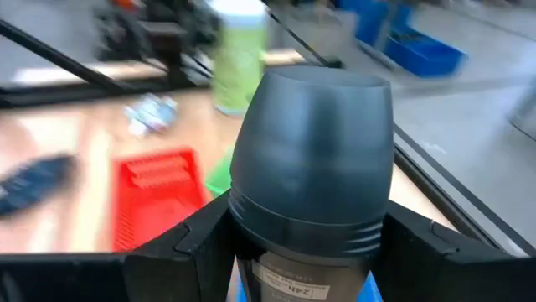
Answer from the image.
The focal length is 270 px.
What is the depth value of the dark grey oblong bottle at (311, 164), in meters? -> 0.067
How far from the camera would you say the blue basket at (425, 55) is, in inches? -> 116.4
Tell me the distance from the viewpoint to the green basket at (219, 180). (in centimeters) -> 39.4
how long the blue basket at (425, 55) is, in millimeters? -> 764
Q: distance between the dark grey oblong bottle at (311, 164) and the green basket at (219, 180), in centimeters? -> 33.9
